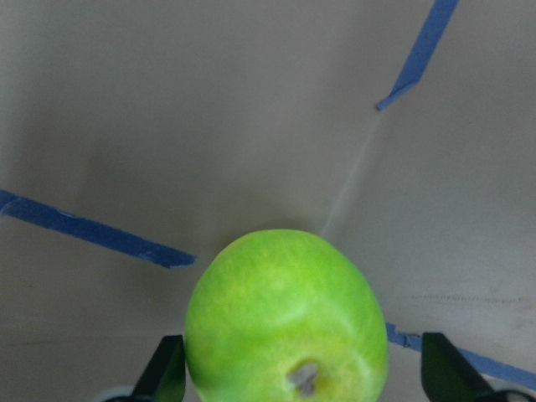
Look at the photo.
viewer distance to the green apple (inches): 5
